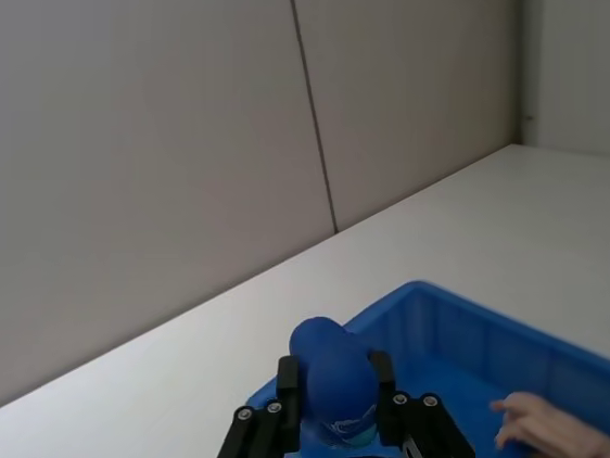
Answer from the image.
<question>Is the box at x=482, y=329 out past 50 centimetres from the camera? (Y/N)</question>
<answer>N.</answer>
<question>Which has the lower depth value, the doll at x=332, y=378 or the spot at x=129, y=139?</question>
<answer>The doll at x=332, y=378.</answer>
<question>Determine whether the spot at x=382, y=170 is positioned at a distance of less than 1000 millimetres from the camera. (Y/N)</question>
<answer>Y.</answer>
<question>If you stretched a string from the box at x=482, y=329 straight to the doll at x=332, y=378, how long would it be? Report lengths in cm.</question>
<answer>19.8 centimetres.</answer>
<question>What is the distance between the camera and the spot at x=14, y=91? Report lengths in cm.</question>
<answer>36.5 centimetres.</answer>
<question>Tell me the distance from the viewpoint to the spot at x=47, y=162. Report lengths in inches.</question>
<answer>15.4 inches.</answer>
